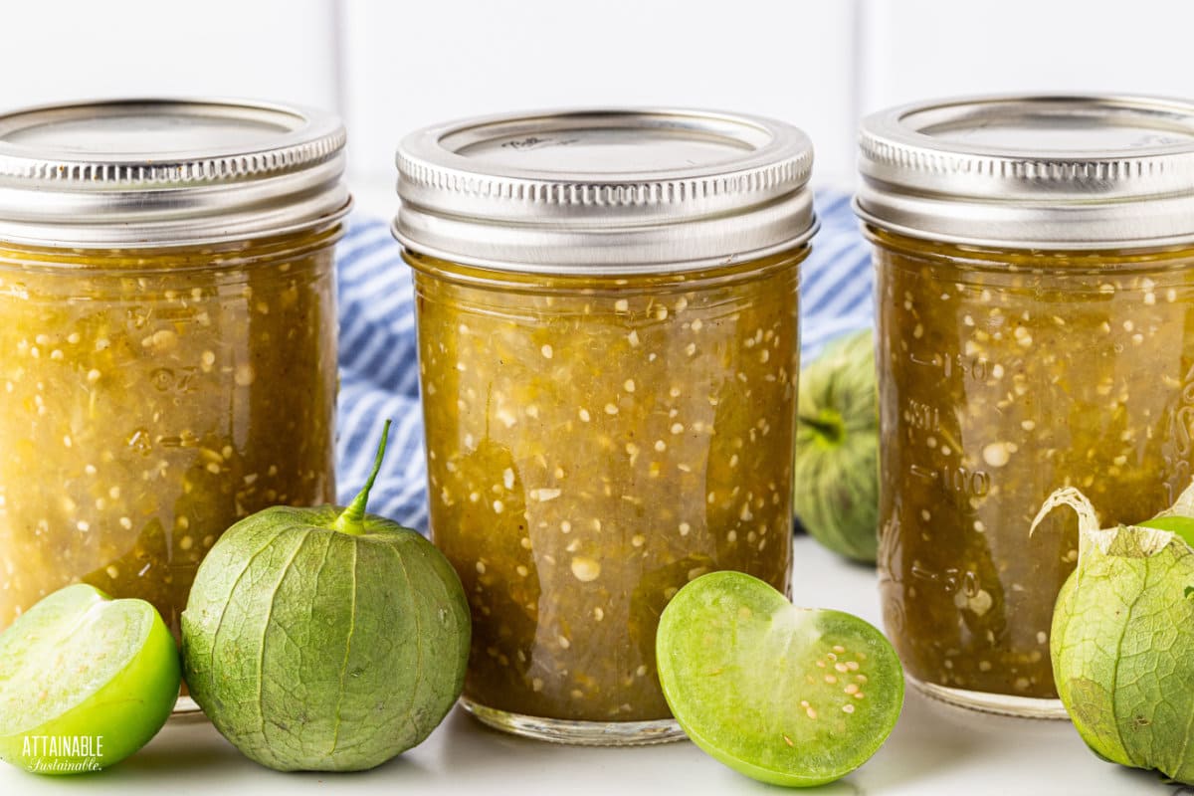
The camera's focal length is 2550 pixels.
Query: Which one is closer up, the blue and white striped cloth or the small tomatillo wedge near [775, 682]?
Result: The small tomatillo wedge sits closer.
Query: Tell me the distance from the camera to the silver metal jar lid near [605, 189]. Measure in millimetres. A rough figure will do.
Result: It's about 412 millimetres away.
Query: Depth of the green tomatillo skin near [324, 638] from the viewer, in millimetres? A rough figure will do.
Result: I'd estimate 409 millimetres.
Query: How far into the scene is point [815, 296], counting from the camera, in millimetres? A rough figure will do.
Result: Roughly 605 millimetres.
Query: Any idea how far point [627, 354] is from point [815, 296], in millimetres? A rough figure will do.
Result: Around 195 millimetres, point to point.
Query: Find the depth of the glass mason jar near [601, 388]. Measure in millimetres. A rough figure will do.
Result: It's about 418 millimetres away.
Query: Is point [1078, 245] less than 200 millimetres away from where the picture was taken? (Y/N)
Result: N
